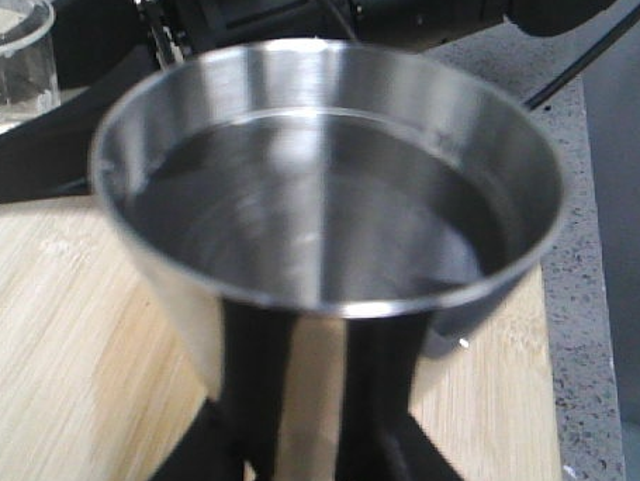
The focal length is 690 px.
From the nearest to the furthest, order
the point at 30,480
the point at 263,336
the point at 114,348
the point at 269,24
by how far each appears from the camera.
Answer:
the point at 263,336
the point at 30,480
the point at 114,348
the point at 269,24

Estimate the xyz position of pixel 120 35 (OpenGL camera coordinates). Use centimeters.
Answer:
(-8.2, 8.4, -28.4)

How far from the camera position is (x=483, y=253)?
105mm

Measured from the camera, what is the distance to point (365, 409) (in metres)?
0.083

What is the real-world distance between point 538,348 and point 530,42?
0.876 ft

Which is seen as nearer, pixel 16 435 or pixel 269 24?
pixel 16 435

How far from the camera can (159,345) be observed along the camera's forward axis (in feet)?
0.714

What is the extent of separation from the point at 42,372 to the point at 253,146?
130mm

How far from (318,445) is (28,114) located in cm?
20.0

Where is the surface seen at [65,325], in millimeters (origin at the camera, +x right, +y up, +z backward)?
(-80, -27, -219)

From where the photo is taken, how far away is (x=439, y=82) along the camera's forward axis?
0.351 feet

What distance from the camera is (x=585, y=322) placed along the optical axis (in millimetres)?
272

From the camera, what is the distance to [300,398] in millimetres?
80

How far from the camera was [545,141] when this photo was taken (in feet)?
0.313

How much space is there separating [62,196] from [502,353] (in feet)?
0.544

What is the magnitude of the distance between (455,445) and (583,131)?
0.228m

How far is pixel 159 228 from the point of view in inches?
3.96

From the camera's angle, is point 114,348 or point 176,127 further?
point 114,348

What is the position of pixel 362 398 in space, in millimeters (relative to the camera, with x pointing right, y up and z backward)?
(5, -18, -80)

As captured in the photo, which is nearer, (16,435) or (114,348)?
(16,435)

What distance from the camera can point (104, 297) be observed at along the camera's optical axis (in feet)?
0.750

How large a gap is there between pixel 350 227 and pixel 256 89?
0.089 feet

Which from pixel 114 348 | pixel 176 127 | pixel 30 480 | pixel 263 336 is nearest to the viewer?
pixel 263 336
